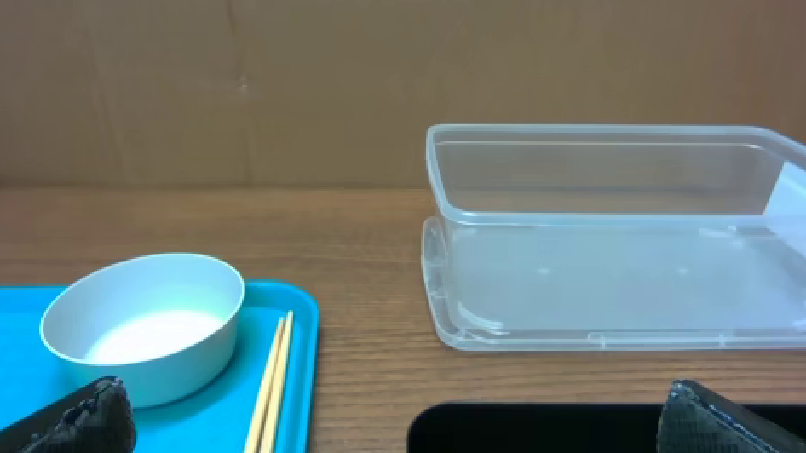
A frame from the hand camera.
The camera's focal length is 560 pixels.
Measuring sideways from the white bowl at (138, 324), which edge of the frame, right or left, could a ruler reach only in the longest distance? Return JSON.
=> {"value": "right"}
Suppose the lens faces south horizontally: is the white bowl at (138, 324) more to the east or west of the image centre? Return JSON.
=> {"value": "east"}
